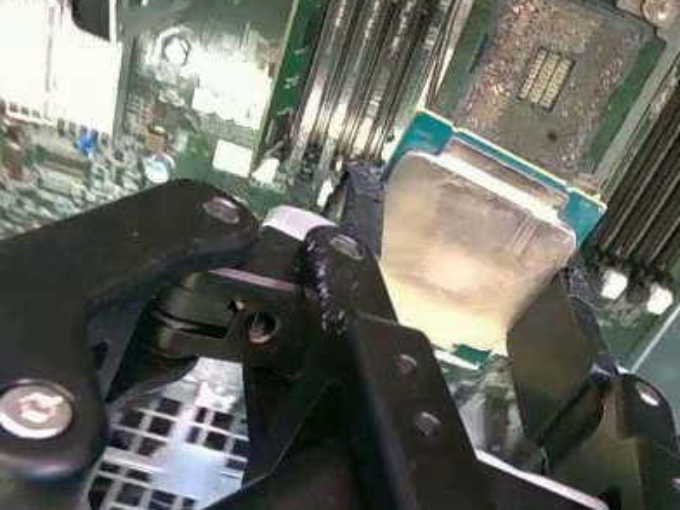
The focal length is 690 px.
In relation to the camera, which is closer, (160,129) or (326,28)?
(326,28)

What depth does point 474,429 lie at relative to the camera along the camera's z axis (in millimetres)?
345

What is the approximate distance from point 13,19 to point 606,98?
0.198m

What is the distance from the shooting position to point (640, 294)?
256 mm

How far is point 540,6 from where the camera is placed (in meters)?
0.220

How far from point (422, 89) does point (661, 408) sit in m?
0.155

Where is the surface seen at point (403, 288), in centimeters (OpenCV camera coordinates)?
(1.4, 0.7, 14.9)

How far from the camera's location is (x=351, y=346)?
0.087m

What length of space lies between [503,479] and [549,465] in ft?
0.124

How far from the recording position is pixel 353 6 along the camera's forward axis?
228 mm

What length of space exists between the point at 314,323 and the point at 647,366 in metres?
0.226

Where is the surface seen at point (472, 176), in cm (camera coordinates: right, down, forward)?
(2.6, -1.6, 13.5)

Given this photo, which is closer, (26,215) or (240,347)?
(240,347)

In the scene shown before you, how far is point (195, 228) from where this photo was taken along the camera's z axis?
0.101m

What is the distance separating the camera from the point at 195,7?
0.778ft

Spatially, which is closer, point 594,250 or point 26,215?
point 594,250

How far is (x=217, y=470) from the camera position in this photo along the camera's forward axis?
1.029 ft
